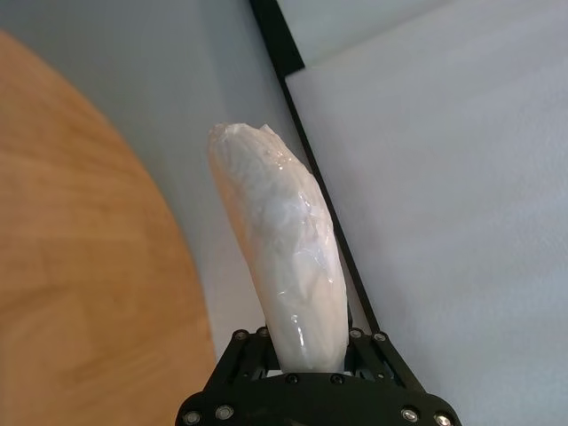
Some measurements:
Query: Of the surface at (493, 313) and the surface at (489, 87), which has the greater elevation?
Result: the surface at (489, 87)
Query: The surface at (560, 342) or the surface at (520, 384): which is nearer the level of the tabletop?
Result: the surface at (520, 384)
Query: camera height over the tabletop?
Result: 0.271 m
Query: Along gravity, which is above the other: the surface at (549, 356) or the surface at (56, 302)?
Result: the surface at (549, 356)
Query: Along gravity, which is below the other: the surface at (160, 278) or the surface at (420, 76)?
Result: the surface at (160, 278)
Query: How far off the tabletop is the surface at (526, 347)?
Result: 0.402 m
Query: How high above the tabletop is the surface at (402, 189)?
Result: 0.354 m
